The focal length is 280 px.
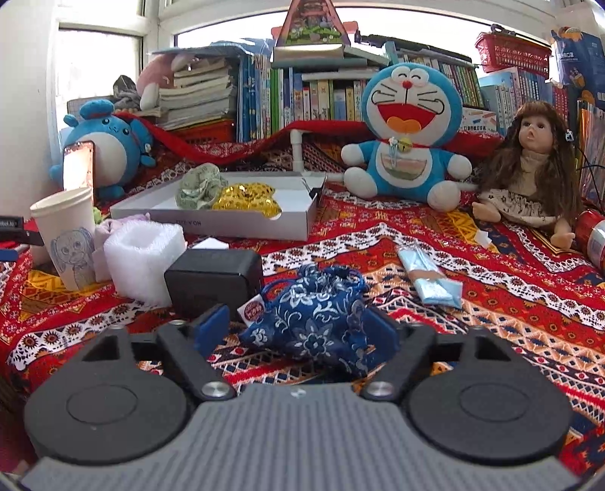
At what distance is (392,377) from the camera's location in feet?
0.202

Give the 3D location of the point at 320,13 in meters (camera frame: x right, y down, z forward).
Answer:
(0.052, -0.577, 0.540)

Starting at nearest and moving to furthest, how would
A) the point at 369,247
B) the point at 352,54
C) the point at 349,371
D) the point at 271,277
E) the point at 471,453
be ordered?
the point at 471,453 → the point at 349,371 → the point at 271,277 → the point at 369,247 → the point at 352,54

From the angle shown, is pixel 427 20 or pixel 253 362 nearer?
pixel 253 362

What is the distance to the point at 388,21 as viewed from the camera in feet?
1.961

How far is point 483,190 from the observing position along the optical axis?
1.280ft

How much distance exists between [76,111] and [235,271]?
0.729 m

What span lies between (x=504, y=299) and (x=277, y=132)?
50.9 cm

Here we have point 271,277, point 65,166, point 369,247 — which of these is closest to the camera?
point 271,277

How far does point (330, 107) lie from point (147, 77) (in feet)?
1.553

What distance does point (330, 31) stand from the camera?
550 mm

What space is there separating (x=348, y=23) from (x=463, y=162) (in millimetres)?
478

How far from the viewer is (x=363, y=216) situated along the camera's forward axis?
0.373 meters

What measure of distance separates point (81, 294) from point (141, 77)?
24.32 inches

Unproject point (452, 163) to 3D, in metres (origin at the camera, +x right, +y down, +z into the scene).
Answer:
(0.245, -0.125, 0.392)

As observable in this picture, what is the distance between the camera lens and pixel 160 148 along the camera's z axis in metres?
0.597

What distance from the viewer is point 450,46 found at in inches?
22.78

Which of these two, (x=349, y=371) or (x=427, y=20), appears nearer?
(x=349, y=371)

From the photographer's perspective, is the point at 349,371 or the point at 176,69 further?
the point at 176,69

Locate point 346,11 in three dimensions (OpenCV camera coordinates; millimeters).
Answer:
(138, -672, 609)

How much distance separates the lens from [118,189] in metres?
0.554

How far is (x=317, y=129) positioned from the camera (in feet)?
1.789
